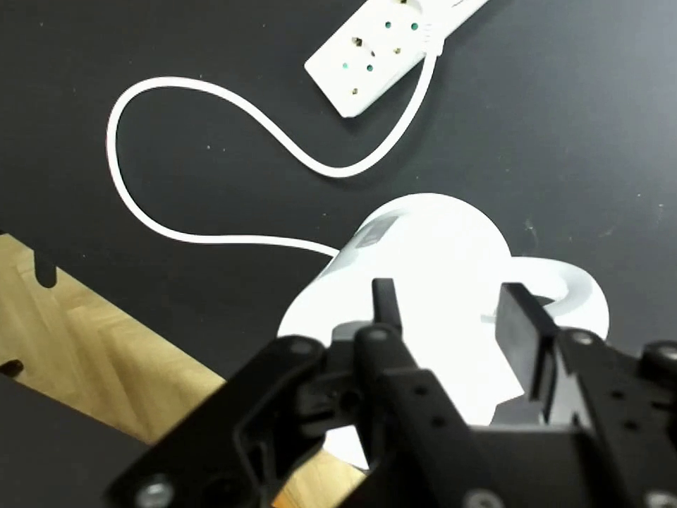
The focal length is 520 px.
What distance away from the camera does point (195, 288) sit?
512 millimetres

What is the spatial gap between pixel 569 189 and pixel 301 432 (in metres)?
0.331

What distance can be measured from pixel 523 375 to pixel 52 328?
177.8 cm

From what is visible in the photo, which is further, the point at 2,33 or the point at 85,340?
the point at 85,340

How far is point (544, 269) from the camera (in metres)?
0.327

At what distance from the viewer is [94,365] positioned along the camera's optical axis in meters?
1.638

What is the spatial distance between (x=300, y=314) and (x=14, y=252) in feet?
5.324

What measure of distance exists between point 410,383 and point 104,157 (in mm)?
478

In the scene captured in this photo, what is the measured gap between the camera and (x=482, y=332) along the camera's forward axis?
0.816ft

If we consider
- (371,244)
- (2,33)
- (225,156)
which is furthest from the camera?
(2,33)

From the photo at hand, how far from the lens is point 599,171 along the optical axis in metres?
0.371

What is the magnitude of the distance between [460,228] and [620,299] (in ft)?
0.477

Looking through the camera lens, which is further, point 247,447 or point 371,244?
point 371,244

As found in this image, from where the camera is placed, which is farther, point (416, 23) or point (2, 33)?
point (2, 33)

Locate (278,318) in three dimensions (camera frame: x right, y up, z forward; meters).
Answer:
(-0.056, -0.061, 0.493)

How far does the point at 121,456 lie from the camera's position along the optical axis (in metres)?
0.756

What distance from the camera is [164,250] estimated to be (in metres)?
0.511

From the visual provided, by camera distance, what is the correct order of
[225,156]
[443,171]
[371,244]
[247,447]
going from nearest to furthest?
[247,447] → [371,244] → [443,171] → [225,156]

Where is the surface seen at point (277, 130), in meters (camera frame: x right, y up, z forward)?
(-0.050, 0.101, 0.426)

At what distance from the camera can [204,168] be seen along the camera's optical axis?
46.9 centimetres

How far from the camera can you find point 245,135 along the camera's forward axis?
44.7cm

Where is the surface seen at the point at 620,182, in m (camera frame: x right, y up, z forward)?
(0.204, 0.052, 0.369)

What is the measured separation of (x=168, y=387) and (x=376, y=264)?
147.0cm
